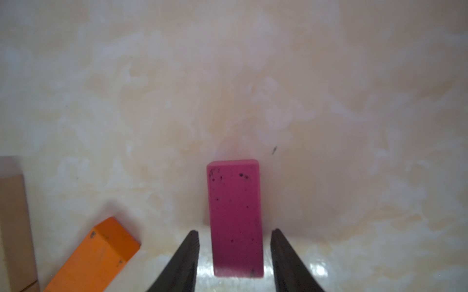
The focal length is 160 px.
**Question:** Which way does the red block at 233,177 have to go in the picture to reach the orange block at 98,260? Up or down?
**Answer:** down

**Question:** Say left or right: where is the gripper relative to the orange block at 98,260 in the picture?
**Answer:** right

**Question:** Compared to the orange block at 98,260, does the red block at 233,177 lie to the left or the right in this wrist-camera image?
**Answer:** right

